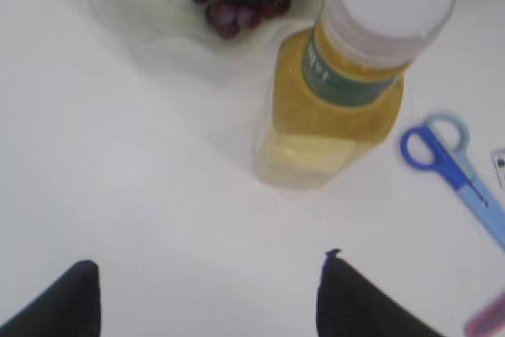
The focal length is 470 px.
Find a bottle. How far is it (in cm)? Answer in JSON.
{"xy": [338, 80], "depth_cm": 18.0}
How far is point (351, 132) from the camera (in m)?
0.215
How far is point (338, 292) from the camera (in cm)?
10.2
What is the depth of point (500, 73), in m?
0.361
